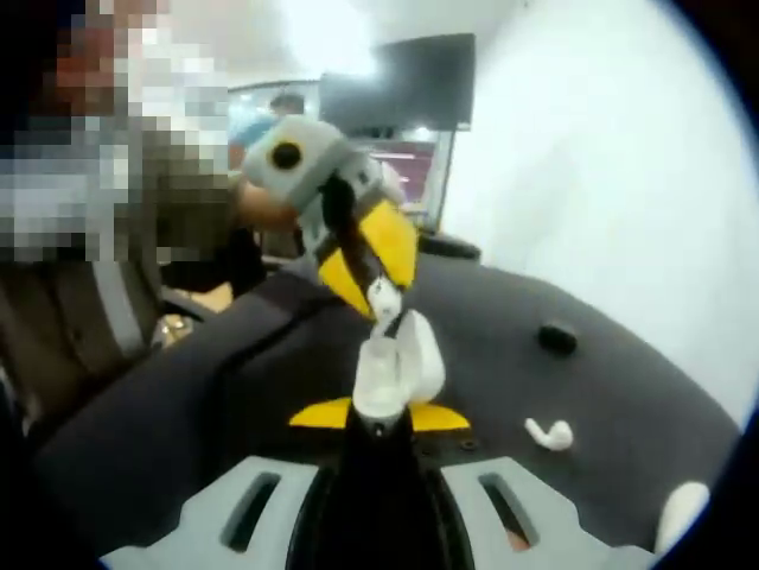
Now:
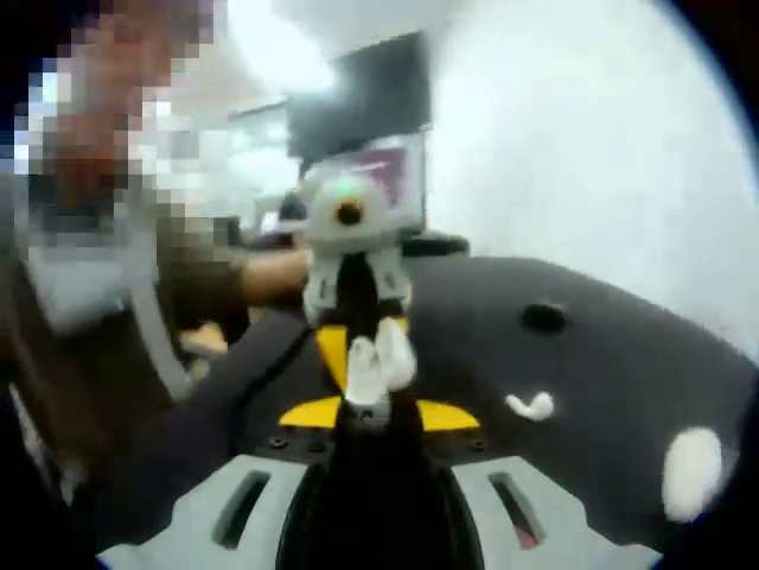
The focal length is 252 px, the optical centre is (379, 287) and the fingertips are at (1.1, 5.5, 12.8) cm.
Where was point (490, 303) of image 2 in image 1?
[500, 315]
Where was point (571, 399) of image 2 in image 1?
[584, 431]
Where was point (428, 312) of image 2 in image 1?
[439, 314]
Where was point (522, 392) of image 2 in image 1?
[539, 417]
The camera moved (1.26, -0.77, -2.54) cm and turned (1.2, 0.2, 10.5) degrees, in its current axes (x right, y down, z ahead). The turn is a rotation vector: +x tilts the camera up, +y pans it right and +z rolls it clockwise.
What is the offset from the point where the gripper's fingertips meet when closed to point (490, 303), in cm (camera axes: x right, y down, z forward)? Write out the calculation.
Match in image 1: (500, 315)
Lens distortion: too large to triangulate
Depth ≈ 33.4 cm
Right of the camera ≈ 15.8 cm
Down from the camera ≈ 2.3 cm
Offset = (right, down, depth) − fingertips = (15.8, 2.3, 33.4) − (1.1, 5.5, 12.8) = (14.7, -3.2, 20.6) cm
Would the fingertips close on that exact spot? no
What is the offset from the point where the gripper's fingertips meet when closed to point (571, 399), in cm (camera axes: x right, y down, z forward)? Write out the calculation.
Match in image 1: (584, 431)
Lens distortion: too large to triangulate
Depth ≈ 12.4 cm
Right of the camera ≈ 13.4 cm
Down from the camera ≈ 7.8 cm
Offset = (right, down, depth) − fingertips = (13.4, 7.8, 12.4) − (1.1, 5.5, 12.8) = (12.3, 2.3, -0.4) cm
Would the fingertips close on that exact spot? no
